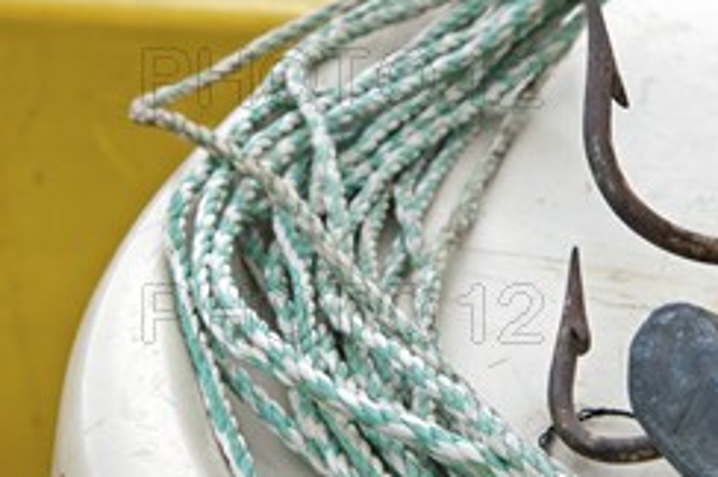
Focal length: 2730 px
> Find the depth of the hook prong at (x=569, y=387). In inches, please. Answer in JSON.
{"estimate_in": 27.1}
